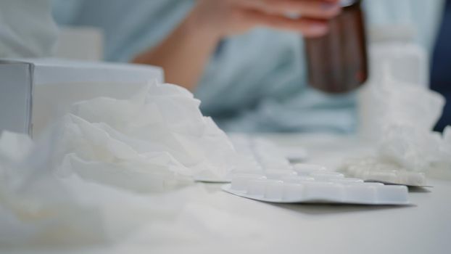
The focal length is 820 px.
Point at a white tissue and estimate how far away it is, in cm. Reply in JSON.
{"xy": [141, 141], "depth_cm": 46.4}
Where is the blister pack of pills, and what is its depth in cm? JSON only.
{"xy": [312, 187], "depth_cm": 41.6}
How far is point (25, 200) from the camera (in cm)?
37.5
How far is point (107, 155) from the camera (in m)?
0.45
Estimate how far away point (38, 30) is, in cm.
55.1
